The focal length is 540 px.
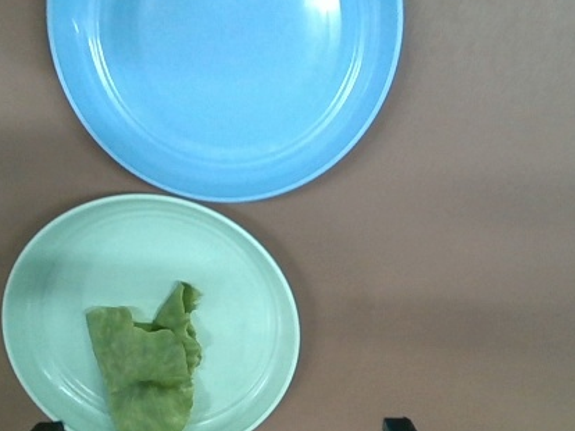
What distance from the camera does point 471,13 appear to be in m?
0.329

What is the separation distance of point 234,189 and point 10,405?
24.9 centimetres

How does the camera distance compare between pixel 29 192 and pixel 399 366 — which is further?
pixel 399 366

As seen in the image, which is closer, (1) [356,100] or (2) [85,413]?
(1) [356,100]

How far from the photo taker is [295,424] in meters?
0.406

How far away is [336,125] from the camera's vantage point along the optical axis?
32.5cm

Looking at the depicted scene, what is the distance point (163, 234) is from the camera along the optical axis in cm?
35.5

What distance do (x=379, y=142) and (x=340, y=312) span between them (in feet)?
0.397

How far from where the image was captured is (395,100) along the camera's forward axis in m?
0.342

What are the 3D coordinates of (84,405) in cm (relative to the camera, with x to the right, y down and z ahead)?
(-14.8, 13.8, 37.8)

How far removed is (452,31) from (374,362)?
22.9 cm

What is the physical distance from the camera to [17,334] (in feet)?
1.157

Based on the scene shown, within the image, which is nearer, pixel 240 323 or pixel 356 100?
pixel 356 100

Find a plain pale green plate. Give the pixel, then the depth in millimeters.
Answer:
[243, 313], 372 millimeters

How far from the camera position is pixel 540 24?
33.2 centimetres

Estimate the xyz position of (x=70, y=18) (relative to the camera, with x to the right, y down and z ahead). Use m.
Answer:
(-0.123, -0.112, 0.301)

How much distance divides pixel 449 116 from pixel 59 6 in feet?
0.790

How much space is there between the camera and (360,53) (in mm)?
317
